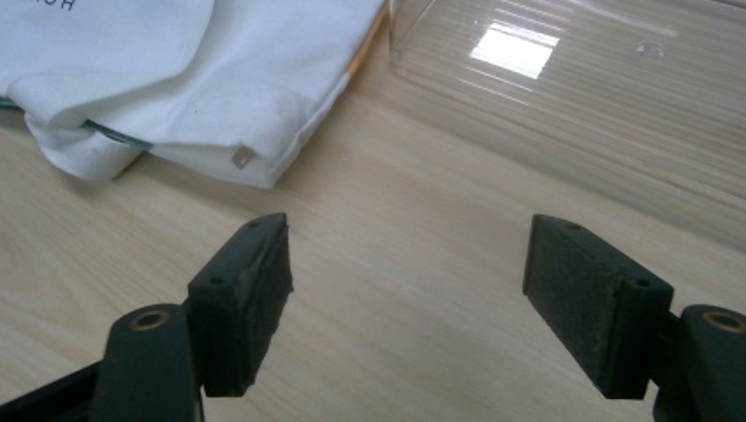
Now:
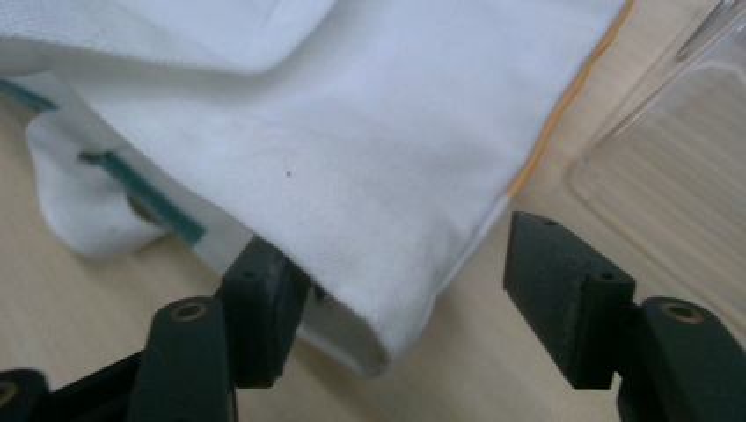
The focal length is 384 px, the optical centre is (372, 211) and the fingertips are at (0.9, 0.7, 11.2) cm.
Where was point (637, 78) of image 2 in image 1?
out of view
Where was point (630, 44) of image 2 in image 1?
out of view
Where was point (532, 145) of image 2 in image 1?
[363, 35]
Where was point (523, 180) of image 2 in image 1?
[358, 63]
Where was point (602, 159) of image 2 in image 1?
[409, 48]
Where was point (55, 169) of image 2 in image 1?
[48, 136]
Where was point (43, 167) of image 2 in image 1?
[39, 136]
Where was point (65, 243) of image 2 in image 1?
[64, 171]
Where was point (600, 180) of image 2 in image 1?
[411, 60]
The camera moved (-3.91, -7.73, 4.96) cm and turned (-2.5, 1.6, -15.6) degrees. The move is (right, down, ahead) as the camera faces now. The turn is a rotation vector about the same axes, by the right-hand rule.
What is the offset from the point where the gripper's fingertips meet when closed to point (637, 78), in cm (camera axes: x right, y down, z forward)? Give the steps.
In image 1: out of view, so can't triangulate
Depth by eye ≈ 18.4 cm
Right of the camera ≈ 12.9 cm
Down from the camera ≈ -6.4 cm
From the fingertips = (right, down, depth) - fingertips = (12.9, -6.4, 18.4) - (0.9, 0.7, 11.2) = (12.0, -7.1, 7.2) cm
If I closed now, would that point be between the fingertips? no
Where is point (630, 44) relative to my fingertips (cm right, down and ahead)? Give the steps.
In image 1: out of view, so can't triangulate
Depth by eye ≈ 19.2 cm
Right of the camera ≈ 13.1 cm
Down from the camera ≈ -8.4 cm
From the fingertips = (right, down, depth) - fingertips = (13.1, -8.4, 19.2) - (0.9, 0.7, 11.2) = (12.2, -9.1, 8.0) cm
If I closed now, would that point be between the fingertips? no
